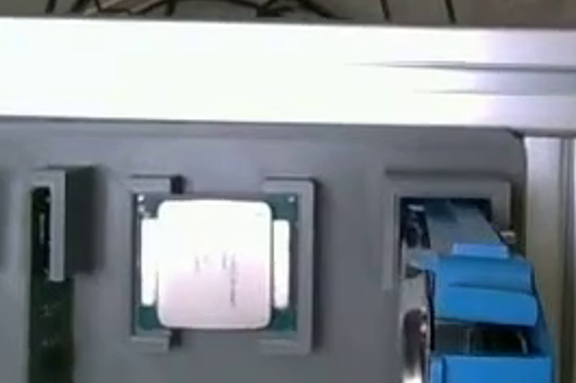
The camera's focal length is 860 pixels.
<question>check: width of the square silver processor chip at (205, 249) < 10 cm?</question>
<answer>Yes</answer>
